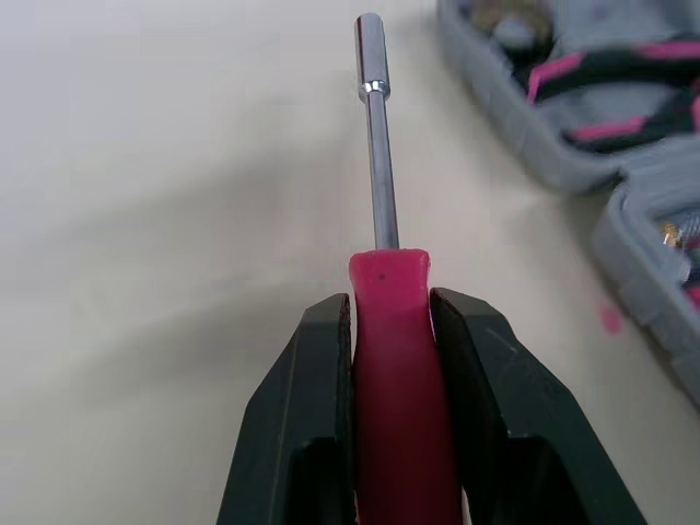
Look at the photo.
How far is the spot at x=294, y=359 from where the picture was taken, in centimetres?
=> 6.9 cm
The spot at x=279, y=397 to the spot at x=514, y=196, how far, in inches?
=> 5.1 in
